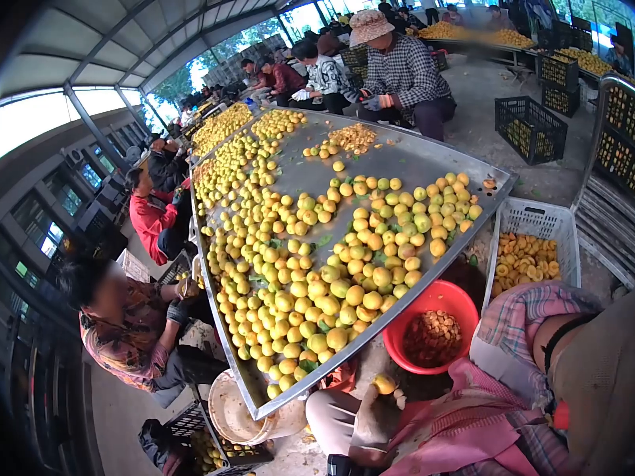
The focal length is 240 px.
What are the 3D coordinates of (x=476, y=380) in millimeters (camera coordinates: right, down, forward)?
(354, 329, 396)

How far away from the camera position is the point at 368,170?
0.94 m

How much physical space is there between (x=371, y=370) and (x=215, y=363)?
2.034 ft

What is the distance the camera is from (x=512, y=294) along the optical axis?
21.4 centimetres

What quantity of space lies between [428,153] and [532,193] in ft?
2.56

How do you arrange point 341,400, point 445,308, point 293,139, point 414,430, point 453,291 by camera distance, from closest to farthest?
point 414,430
point 341,400
point 453,291
point 445,308
point 293,139

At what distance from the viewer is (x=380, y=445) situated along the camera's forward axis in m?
0.29

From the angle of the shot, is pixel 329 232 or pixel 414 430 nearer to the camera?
pixel 414 430

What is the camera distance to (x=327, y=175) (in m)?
1.08

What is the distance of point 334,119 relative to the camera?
136.3 centimetres

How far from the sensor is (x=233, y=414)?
72.9 cm

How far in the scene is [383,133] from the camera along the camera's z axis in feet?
3.52

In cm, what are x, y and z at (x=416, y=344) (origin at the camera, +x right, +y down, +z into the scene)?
(36.2, 39.9, 78.9)

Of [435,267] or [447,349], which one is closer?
[435,267]

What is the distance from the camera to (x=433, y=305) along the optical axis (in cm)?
82.9

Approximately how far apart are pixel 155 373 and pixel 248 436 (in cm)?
41.9

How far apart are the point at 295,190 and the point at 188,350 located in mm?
814

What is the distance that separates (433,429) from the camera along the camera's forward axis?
0.939 ft

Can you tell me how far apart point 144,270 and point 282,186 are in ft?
4.17

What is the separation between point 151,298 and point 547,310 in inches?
47.53

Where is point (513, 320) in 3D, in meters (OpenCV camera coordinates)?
(0.234, 0.100, 0.210)

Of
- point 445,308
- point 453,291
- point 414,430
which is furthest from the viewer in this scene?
point 445,308
